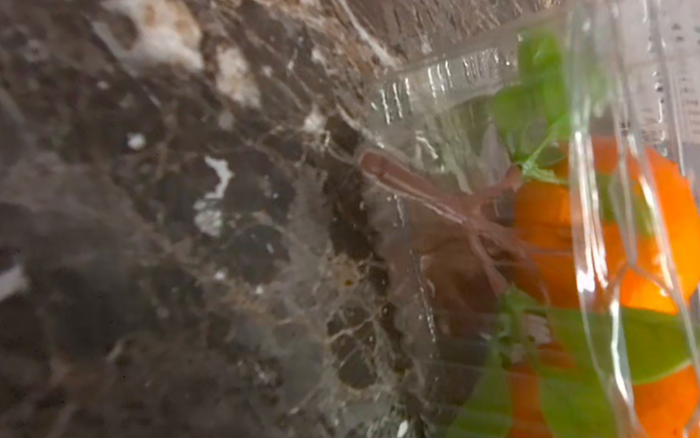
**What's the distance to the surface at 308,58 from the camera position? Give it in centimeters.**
I'd say 11.7 centimeters.

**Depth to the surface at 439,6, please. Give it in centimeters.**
Approximately 16.0 centimeters.

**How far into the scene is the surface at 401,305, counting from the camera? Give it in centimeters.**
I'd estimate 13.7 centimeters.

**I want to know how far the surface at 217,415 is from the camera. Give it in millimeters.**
Roughly 98 millimeters.

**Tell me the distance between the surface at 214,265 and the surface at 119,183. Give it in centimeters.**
Looks like 1.9 centimeters.

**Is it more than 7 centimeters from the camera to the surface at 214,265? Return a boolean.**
True

